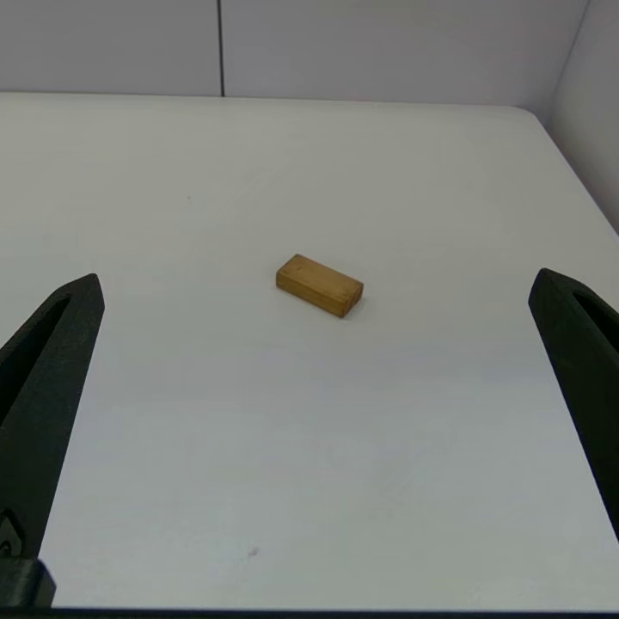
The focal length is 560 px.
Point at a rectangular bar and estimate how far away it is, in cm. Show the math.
Pixel: (319, 284)
Endpoints: (282, 266), (357, 303)
Apparent span = sqrt((357 - 282)^2 + (303 - 266)^2) = 84 px
Physical span ≈ 6.2 cm
Depth = focal length * physical span / apparent span = 560 * 6.2 / 84 = 41.3 cm
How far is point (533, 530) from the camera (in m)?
0.29
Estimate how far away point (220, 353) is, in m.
0.37
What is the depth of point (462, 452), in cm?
31.9
